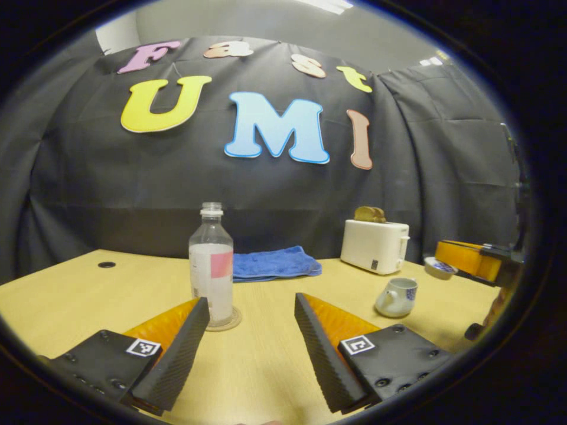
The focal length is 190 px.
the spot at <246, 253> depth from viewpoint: 62.0 cm
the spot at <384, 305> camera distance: 26.8 cm
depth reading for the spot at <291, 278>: 50.2 cm
